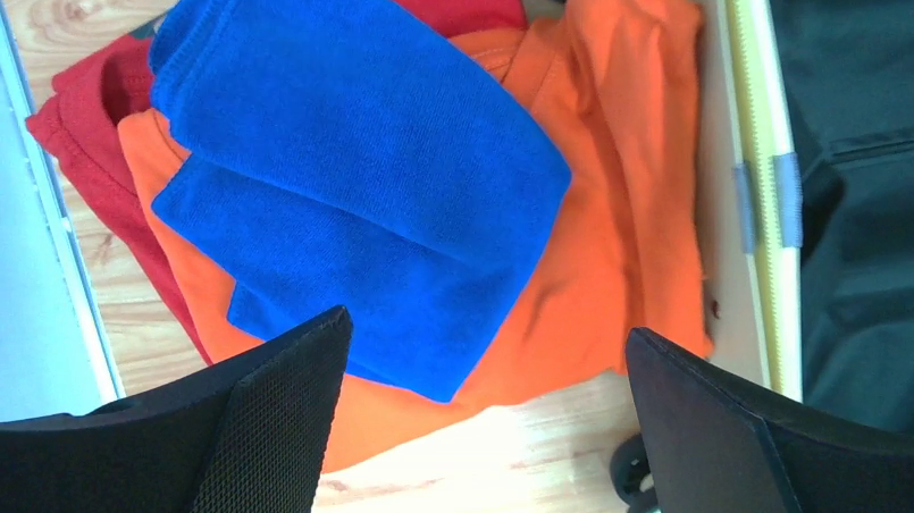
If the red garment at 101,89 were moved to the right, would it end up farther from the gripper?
No.

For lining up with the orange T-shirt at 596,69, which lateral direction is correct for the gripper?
Right.

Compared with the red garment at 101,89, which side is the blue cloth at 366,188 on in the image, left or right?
Right.

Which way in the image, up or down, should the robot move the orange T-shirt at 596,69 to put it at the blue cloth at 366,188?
Down.

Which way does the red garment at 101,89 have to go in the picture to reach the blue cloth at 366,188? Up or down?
Down.

